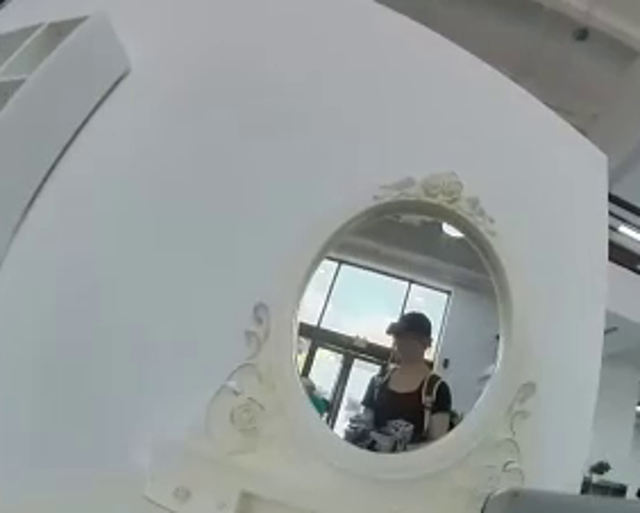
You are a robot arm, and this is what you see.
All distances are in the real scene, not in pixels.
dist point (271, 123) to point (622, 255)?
Approximately 3305 millimeters.
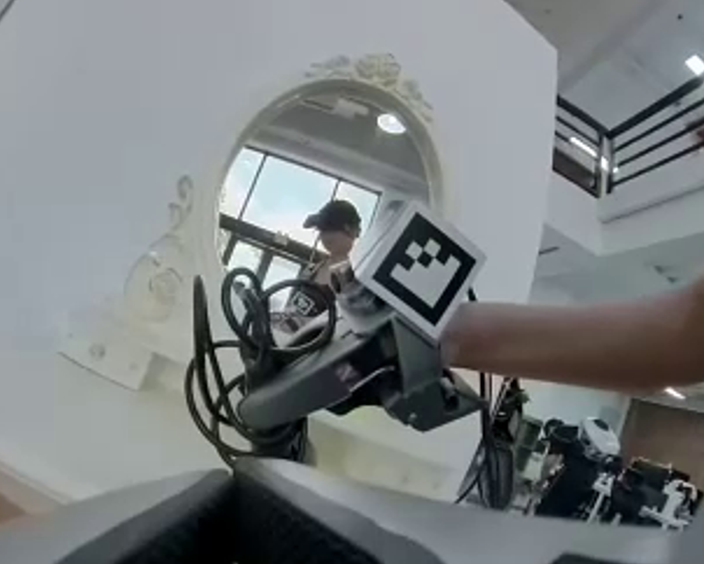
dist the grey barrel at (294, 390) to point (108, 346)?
Approximately 418 millimeters.
